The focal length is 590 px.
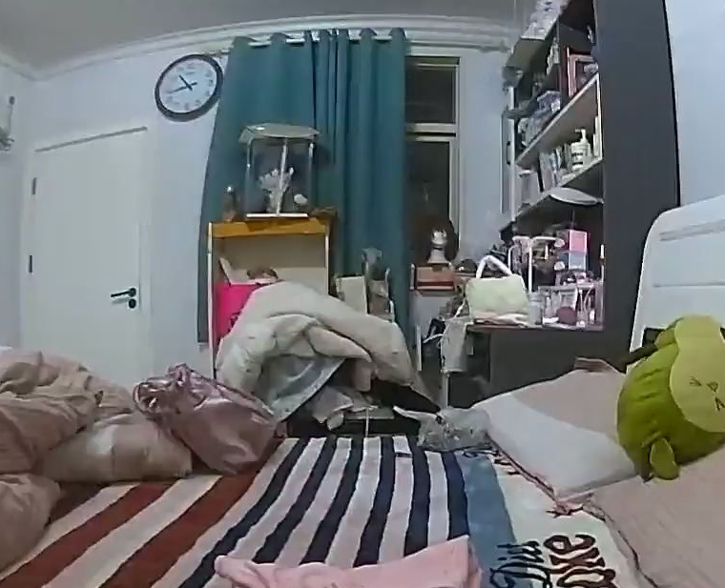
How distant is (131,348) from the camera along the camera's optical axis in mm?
3201

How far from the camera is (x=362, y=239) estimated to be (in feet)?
10.020

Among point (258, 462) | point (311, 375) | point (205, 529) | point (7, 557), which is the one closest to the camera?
point (7, 557)

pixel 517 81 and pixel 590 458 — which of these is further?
pixel 517 81

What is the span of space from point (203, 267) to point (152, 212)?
1.575 ft

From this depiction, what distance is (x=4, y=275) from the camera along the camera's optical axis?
3114mm

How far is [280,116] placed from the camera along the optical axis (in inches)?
123.06

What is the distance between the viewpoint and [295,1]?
3.001m

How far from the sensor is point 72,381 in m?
1.128

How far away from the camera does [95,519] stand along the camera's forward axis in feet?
2.822

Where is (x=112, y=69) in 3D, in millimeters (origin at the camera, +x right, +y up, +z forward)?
(-1578, 1486, 3270)

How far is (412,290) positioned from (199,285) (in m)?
1.165

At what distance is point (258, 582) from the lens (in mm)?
583

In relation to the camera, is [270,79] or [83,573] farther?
[270,79]

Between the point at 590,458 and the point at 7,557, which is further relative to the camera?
the point at 590,458

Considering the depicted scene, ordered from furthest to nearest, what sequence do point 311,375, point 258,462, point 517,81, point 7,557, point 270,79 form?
point 270,79
point 517,81
point 311,375
point 258,462
point 7,557

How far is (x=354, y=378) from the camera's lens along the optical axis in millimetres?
2062

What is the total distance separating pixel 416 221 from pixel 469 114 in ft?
2.295

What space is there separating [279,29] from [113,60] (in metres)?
1.061

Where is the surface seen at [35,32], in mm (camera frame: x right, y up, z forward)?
(-1964, 1681, 2873)

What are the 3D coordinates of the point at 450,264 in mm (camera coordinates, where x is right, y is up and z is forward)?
(469, 164, 3150)

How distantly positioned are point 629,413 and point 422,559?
16.88 inches

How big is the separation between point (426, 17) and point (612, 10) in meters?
1.742
